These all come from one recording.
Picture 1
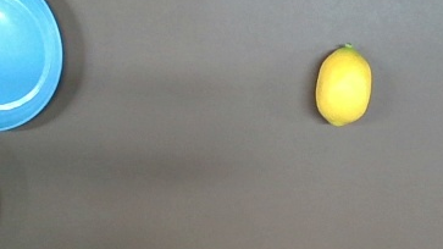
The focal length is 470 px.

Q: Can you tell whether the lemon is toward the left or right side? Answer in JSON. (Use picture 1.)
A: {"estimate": "right"}
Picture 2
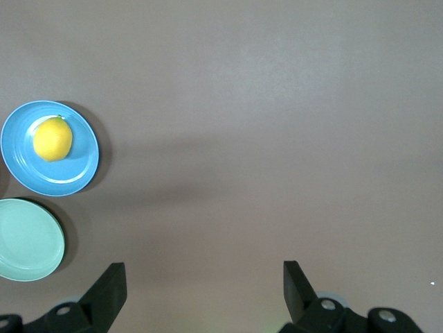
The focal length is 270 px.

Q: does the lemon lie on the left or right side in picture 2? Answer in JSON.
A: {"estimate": "left"}
